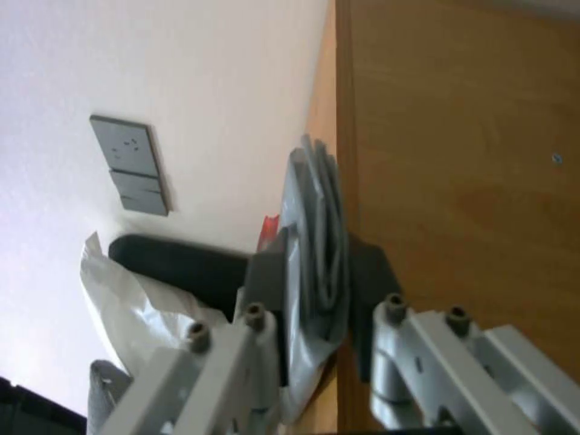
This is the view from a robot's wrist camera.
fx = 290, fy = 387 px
Prompt: Is the spot at 180,214 less than 25 centimeters away from where the picture was taken? Answer yes or no.
Response: no

Prompt: How much further away from here is the spot at 275,131 than the spot at 457,150? Round it.
Response: By about 25 centimeters.

Prompt: quick check: the spot at 230,229 or the spot at 510,57 closer to cam?
Response: Should be the spot at 510,57.

Prompt: Tell me the distance from the viewpoint to the spot at 196,249. Round it.
Response: It's about 67 centimeters away.

